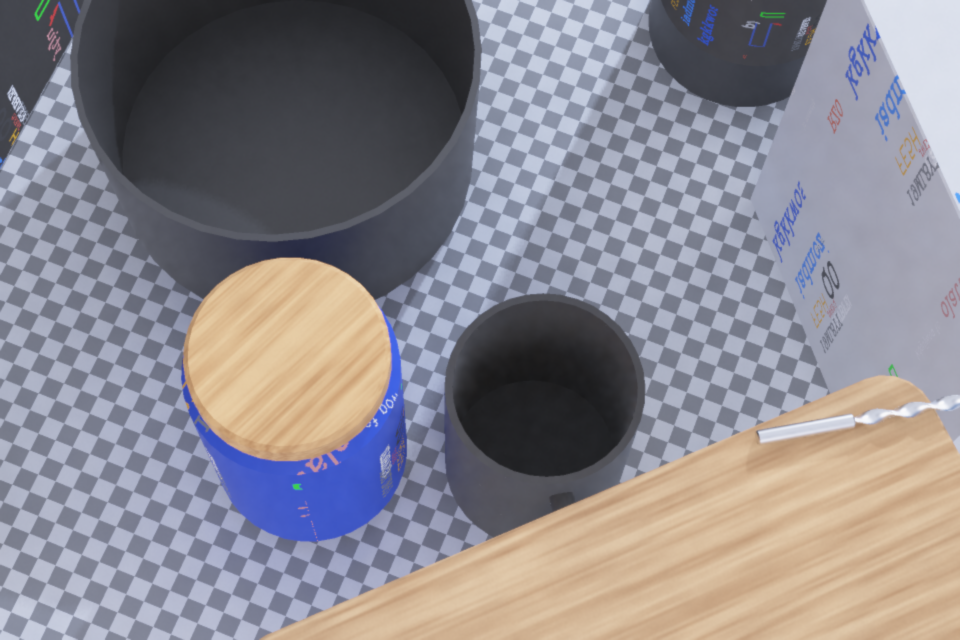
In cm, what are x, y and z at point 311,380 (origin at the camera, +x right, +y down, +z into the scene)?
(-6.1, 2.2, 63.5)

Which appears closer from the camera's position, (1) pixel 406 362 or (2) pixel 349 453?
(2) pixel 349 453

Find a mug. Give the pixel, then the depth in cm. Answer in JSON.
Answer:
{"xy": [538, 409], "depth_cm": 76.6}

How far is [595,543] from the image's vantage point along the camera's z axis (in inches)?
19.59

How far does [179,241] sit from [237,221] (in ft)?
0.256

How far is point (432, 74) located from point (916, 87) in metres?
0.285

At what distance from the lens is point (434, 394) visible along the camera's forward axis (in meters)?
0.772

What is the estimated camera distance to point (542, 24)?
838mm

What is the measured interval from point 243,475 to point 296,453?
1.53 inches

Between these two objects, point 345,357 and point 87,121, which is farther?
point 87,121

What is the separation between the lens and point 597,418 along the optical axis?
76.5 cm

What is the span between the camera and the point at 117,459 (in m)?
0.759

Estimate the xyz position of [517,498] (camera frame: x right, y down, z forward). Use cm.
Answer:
(1.5, 6.9, 67.8)

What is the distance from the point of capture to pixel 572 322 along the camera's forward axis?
27.40 inches

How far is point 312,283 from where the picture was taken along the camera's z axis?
0.649 metres

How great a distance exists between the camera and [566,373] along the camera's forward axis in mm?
753

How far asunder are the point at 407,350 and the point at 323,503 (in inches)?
4.44

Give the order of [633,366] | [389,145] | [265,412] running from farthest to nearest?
1. [389,145]
2. [633,366]
3. [265,412]
